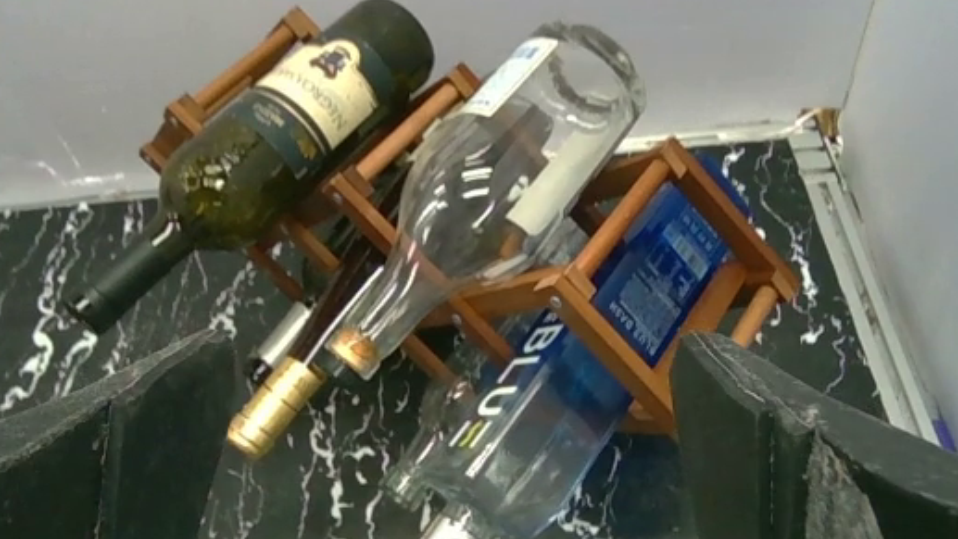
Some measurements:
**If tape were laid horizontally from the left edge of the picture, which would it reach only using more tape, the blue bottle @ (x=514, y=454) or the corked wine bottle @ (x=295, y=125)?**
the blue bottle

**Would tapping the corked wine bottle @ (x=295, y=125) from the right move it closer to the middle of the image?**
no

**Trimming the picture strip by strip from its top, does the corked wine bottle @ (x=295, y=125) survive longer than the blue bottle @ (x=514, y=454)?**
no

